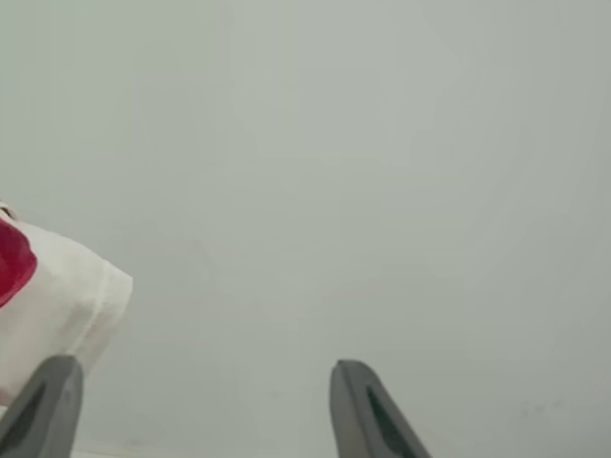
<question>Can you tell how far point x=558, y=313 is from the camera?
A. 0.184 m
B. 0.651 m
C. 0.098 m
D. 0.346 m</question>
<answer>B</answer>
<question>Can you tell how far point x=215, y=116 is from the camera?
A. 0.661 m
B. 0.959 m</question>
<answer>A</answer>
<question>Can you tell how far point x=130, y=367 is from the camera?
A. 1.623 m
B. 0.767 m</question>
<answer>B</answer>
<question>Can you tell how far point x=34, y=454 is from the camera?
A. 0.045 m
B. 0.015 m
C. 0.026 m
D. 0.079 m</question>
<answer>D</answer>
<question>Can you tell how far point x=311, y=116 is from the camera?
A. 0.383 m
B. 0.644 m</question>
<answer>B</answer>
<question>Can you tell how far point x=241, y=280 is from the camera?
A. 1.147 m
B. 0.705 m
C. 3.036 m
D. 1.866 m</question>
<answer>B</answer>
